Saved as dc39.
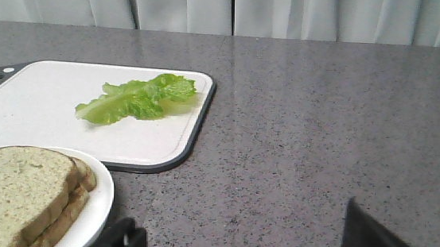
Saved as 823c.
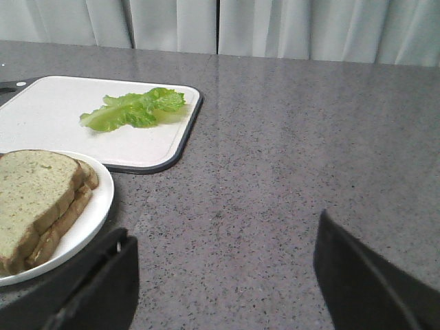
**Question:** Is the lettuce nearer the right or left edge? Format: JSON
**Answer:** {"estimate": "left"}

